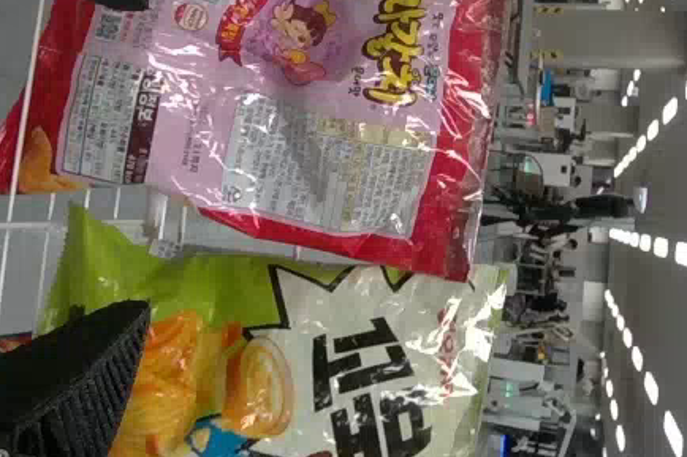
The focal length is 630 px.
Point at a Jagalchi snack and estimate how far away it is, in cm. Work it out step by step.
Position in the image: (299, 92)
Edges: (49, 21), (493, 106)
Span in pixels = √((493 - 49)² + (106 - 21)²) = 452 px
True span ≈ 21.5 cm
Depth = focal length · true span / span in pixels = 630 · 21.5 / 452 = 30.0 cm
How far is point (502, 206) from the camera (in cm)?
437.2
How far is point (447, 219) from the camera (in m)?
0.31
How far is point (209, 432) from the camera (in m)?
0.28
